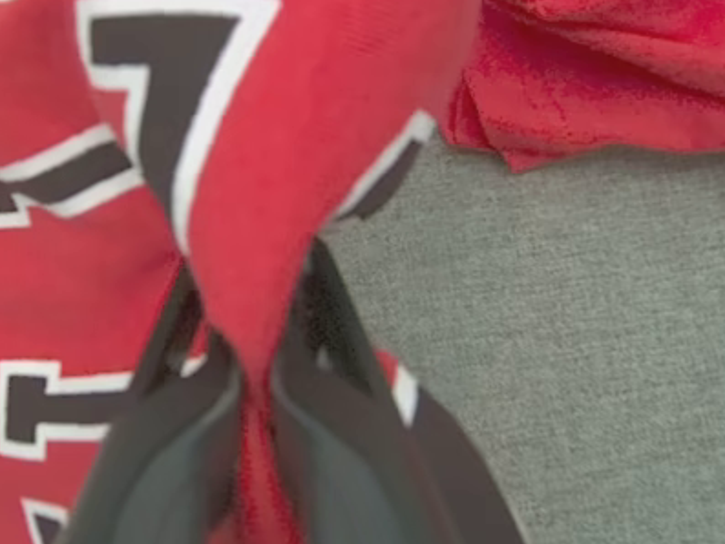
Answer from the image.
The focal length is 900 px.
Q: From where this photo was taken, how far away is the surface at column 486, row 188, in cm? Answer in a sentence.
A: The z-distance from the camera to the surface at column 486, row 188 is 21.8 cm.
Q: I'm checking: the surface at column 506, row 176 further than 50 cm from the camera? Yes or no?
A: No.
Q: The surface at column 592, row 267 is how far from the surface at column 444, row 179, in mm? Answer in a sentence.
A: The straight-line distance between the surface at column 444, row 179 and the surface at column 592, row 267 is 38 mm.
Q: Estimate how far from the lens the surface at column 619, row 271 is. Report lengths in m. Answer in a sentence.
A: The estimated depth of the surface at column 619, row 271 from the camera is 0.216 m.
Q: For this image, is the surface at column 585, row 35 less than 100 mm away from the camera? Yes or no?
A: No.
